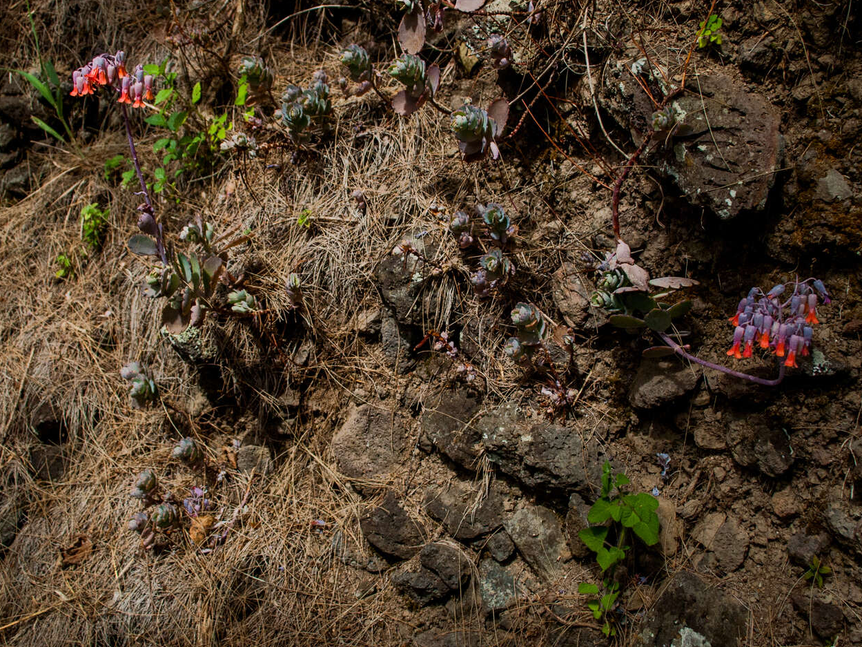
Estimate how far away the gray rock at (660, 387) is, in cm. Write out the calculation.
Opposite edges: (630, 384), (697, 384)
Physical span: about 5.6 cm
Apparent span = 697 - 630 = 67 px
Focal length: about 840 px
Depth = focal length * physical span / apparent span = 840 * 5.6 / 67 = 70.2 cm
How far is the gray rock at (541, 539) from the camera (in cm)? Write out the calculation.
Opposite edges: (518, 508), (561, 575)
Physical span: about 6.8 cm
Apparent span = sqrt((561 - 518)^2 + (575 - 508)^2) = 80 px
Depth = focal length * physical span / apparent span = 840 * 6.8 / 80 = 71.4 cm
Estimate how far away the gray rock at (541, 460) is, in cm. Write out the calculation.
Opposite edges: (484, 444), (600, 450)
Physical span: about 10.0 cm
Apparent span = sqrt((600 - 484)^2 + (450 - 444)^2) = 116 px
Depth = focal length * physical span / apparent span = 840 * 10.0 / 116 = 72.4 cm
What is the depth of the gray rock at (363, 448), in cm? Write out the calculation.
Opposite edges: (368, 403), (368, 484)
Physical span: about 7.8 cm
Apparent span = 484 - 403 = 81 px
Depth = focal length * physical span / apparent span = 840 * 7.8 / 81 = 80.9 cm
